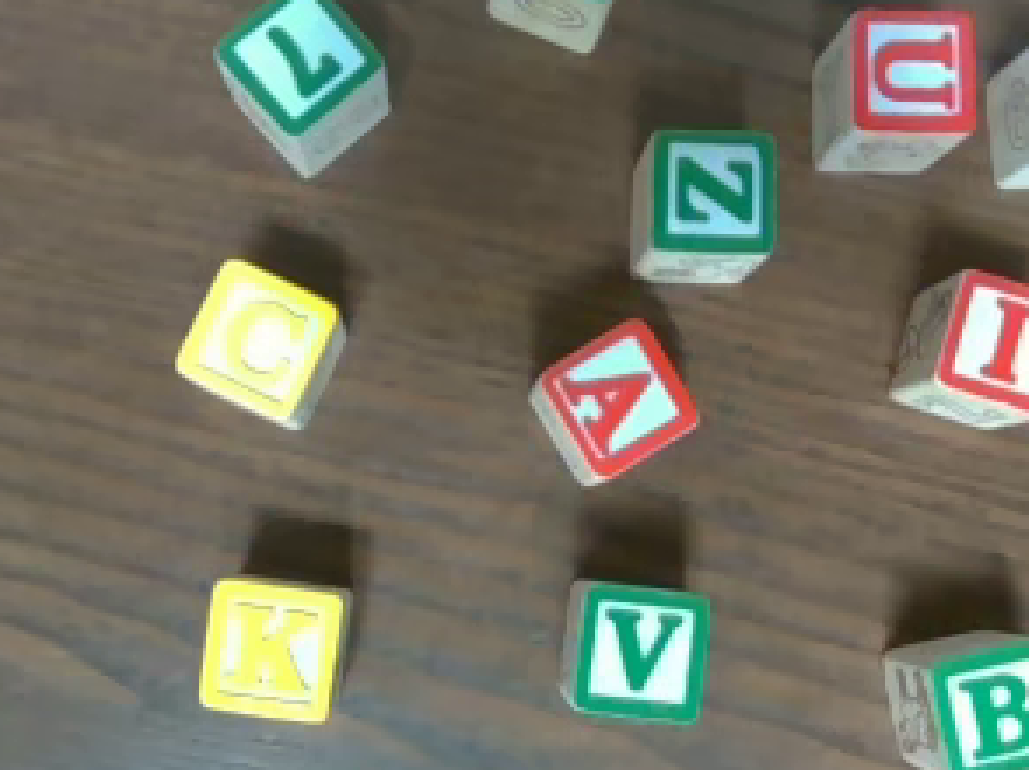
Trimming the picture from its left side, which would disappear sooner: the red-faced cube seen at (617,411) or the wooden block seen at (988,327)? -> the red-faced cube
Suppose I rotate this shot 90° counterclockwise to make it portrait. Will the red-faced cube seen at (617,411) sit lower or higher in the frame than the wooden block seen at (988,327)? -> lower
